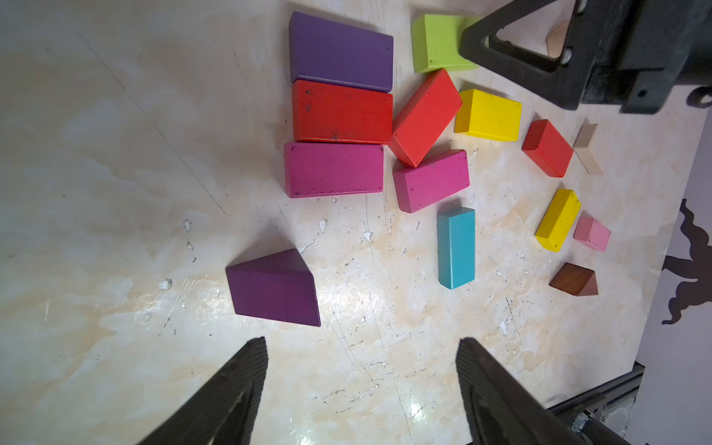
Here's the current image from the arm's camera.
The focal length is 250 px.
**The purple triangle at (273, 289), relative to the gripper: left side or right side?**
Left

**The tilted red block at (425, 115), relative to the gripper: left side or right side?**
Right

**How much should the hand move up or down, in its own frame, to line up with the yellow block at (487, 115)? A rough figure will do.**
Up 6 centimeters

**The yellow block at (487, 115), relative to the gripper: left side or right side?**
Right

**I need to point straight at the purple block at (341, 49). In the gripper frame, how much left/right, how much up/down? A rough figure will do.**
Left 1 centimeter; up 10 centimeters

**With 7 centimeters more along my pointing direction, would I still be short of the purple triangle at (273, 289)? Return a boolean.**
False

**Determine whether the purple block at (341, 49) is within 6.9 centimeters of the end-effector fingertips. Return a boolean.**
False

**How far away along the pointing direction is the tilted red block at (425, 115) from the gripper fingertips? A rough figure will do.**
~12 centimeters

